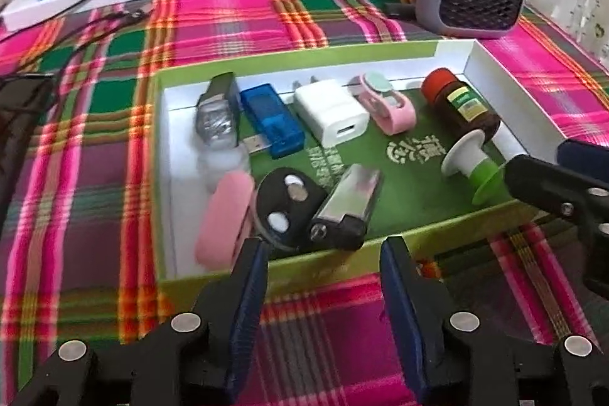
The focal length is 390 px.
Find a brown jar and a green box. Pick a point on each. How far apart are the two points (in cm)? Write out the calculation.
Brown jar: at (458, 105), depth ≈ 23.3 cm
Green box: at (406, 63), depth ≈ 28.1 cm
Offset across the image ≈ 4.3 cm
Depth offset = 28.1 − 23.3 = 4.8 cm
Total distance = √(offset across the image² + depth offset²) = √(4.3² + 4.8²) = 6.4 cm
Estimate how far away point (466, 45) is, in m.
0.284
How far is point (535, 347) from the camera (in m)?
0.069
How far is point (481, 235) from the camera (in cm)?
19.0
